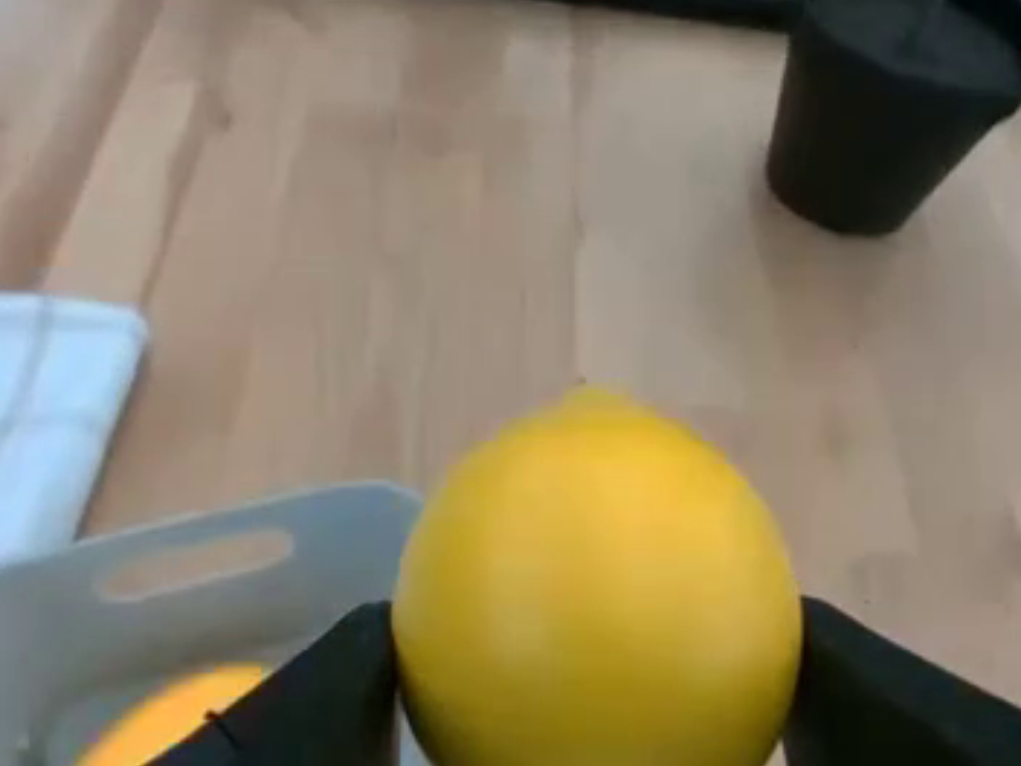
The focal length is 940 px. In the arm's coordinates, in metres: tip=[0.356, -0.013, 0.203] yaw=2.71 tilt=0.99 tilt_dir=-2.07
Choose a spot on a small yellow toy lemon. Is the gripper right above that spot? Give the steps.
Small yellow toy lemon: at (593, 610)
Going straight down, the gripper lands at: (589, 641)
Gap right in the picture ≈ -0.005 m
Gap up in the picture ≈ -0.010 m (measured in the arm's xy plane; from this camera angle, the point appears above the landing spot)
Picture right, in the arm's axes = (cos(yaw), sin(yaw)) = (cos(2.71), sin(2.71)) = (-0.908, 0.418)
Picture up, in the arm's axes = (-sin(yaw), cos(yaw)) = (-0.418, -0.908)
Move = gap right × picture right + gap up × picture up = -0.005 × (-0.908, 0.418) + (-0.010) × (-0.418, -0.908) = (0.009, 0.007) m
Target = tip + move = (0.356, -0.013) + (0.009, 0.007) = (0.365, -0.006) m
Distance to move = √(0.009² + 0.007²) = 0.011 m
Lined up (within 0.02 m)? 0.011 < 0.02, so yes
